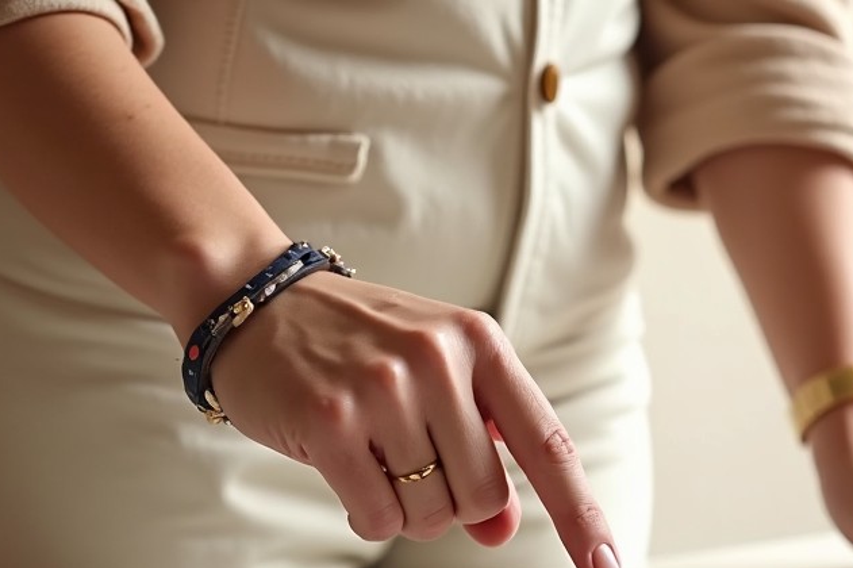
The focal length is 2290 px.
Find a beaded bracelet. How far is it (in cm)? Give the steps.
Location: (242, 313)
Endpoints: (185, 386), (311, 245)
Size in pixels = √((311 - 185)² + (386 - 245)²) = 189 px
Actual size ≈ 7.1 cm
Distance from the camera = focal length × actual size / size in pixels = 2290 × 7.1 / 189 = 86.0 cm
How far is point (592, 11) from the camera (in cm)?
121.1
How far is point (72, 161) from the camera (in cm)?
91.9
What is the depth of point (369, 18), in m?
1.133
